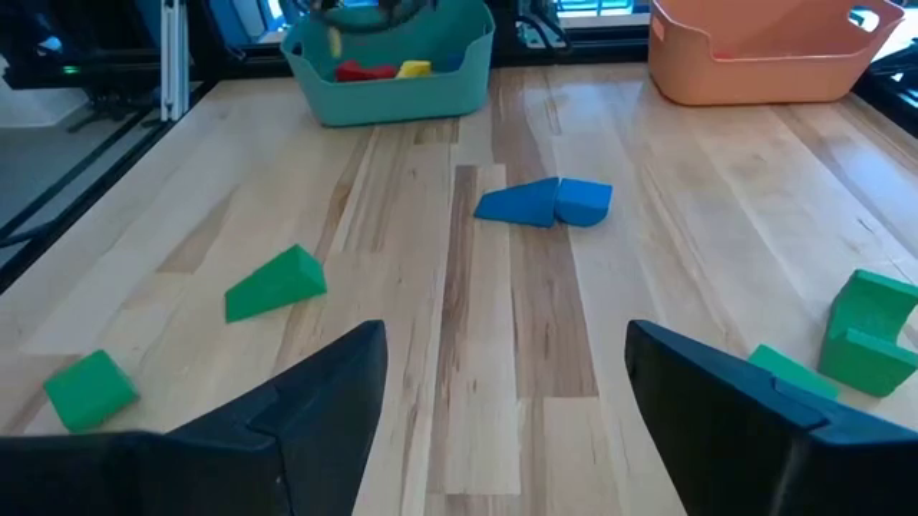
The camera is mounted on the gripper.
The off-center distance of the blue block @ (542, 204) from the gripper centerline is 4.4 centimetres right.
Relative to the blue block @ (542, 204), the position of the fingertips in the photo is lower.
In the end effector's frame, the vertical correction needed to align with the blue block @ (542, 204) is 2.6 centimetres down.
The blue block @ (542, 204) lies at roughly 34.1 centimetres from the camera.
